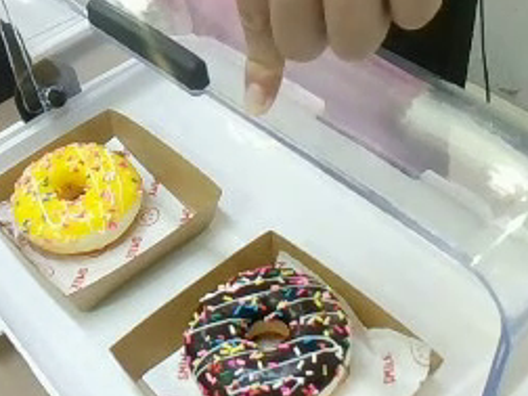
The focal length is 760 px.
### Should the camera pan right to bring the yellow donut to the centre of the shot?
no

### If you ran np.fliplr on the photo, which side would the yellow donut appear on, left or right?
right

